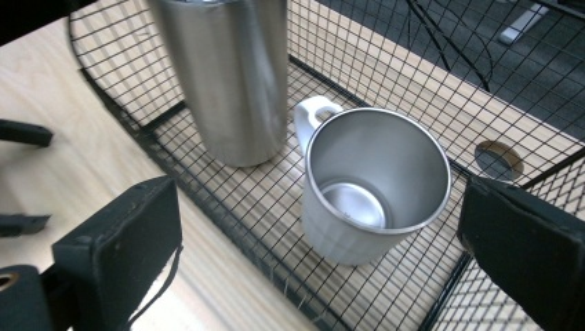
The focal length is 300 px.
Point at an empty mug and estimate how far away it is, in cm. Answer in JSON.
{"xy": [373, 186], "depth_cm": 25.5}
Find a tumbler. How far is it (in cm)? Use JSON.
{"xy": [228, 76], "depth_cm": 19.2}
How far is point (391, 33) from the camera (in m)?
1.382
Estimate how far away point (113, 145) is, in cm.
31.6
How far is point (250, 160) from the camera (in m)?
0.277
